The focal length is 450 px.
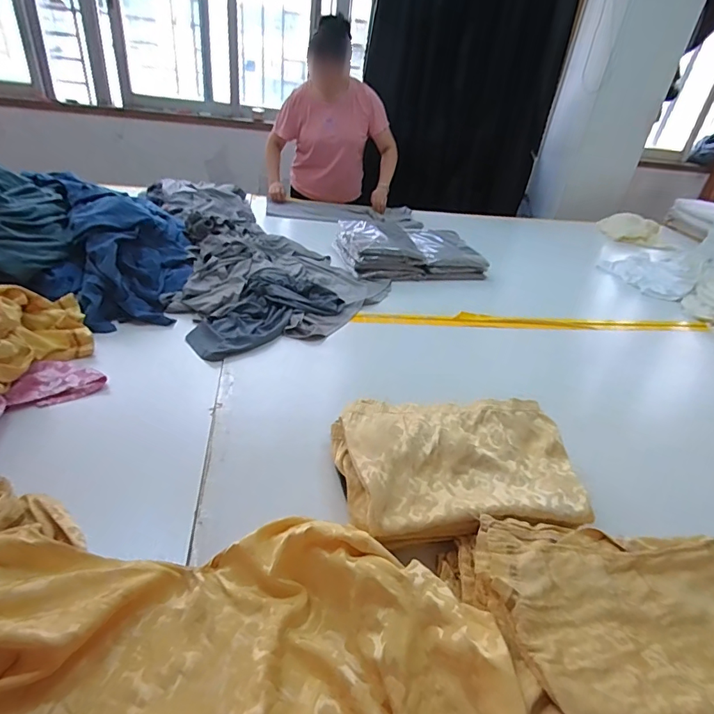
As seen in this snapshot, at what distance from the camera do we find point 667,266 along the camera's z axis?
1.823 metres

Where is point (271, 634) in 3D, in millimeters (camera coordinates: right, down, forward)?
(-109, 353, 576)

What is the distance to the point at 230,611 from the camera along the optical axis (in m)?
0.607

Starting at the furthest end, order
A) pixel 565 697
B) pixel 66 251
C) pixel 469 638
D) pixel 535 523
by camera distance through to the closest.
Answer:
1. pixel 66 251
2. pixel 535 523
3. pixel 469 638
4. pixel 565 697

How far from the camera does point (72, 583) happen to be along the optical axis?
591 mm

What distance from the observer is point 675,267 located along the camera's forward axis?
5.937ft

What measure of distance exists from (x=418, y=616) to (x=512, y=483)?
283 mm

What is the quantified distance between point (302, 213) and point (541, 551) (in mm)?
2000

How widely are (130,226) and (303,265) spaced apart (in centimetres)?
54.1

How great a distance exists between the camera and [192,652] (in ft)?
1.832

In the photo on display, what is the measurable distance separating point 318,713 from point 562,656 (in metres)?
0.283

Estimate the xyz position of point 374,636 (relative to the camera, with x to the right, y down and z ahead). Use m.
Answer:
(0.022, 0.348, 0.563)

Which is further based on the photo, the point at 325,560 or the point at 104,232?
the point at 104,232

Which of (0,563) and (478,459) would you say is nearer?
(0,563)

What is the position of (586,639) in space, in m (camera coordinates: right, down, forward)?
(0.270, 0.333, 0.534)

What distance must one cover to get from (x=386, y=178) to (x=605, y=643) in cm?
216.8

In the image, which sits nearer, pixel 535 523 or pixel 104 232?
pixel 535 523

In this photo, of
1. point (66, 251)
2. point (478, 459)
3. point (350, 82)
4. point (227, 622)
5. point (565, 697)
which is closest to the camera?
point (565, 697)

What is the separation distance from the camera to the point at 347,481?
773 millimetres

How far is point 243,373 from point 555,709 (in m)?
0.817

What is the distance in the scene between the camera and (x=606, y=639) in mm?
538

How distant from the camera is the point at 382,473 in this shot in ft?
2.352

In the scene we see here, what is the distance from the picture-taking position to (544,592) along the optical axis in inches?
22.58
